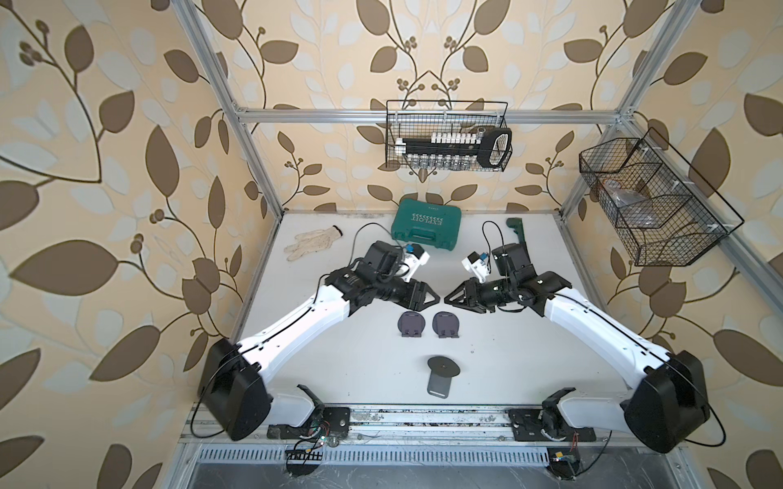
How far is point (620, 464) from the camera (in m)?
0.706
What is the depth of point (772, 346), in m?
0.569
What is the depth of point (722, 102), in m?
0.659
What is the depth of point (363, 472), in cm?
69.7
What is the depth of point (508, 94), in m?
0.893
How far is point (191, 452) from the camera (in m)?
0.718
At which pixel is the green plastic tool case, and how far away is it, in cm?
(413, 219), 113.5 cm
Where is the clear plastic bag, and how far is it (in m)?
(635, 210), 0.715 m
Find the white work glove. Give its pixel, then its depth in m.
(316, 240), 1.127 m
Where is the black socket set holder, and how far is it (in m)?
(445, 150), 0.855 m
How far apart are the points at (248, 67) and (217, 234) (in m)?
0.482
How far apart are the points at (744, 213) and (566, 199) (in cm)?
60.8
